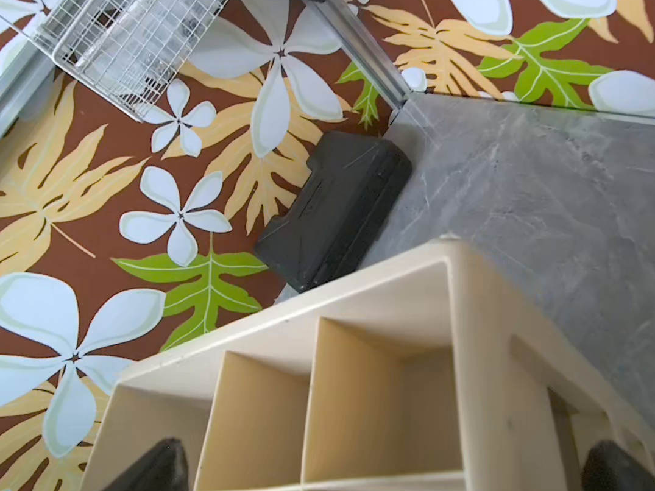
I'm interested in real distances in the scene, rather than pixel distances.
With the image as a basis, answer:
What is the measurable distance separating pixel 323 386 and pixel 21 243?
1.855ft

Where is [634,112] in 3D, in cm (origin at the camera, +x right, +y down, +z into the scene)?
(33.0, -13.3, 39.4)

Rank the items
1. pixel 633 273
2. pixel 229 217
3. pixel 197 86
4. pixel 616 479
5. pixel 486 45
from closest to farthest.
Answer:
pixel 616 479
pixel 633 273
pixel 486 45
pixel 197 86
pixel 229 217

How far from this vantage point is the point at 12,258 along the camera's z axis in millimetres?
563

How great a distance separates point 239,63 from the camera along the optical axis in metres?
0.609

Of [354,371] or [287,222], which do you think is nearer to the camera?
[354,371]

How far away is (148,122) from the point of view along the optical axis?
58.1 centimetres

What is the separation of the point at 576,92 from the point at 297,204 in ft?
1.336

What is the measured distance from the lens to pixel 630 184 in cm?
35.1

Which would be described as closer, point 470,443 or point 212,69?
point 470,443

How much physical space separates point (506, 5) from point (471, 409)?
43.8 centimetres

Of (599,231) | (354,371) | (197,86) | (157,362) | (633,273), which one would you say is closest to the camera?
(354,371)

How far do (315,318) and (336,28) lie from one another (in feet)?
1.960

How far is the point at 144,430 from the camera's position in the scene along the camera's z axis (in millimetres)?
226

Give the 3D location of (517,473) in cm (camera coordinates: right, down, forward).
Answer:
(4.2, 4.7, 8.7)

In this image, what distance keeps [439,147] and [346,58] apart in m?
0.235

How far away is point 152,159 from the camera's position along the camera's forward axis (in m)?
0.599

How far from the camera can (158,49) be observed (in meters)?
0.414

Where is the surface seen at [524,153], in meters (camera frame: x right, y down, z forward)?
(0.234, -0.101, 0.455)

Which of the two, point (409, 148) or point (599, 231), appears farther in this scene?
point (409, 148)

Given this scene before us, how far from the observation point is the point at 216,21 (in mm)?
580

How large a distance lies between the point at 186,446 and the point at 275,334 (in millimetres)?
114

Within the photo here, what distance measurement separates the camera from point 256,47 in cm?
61.1
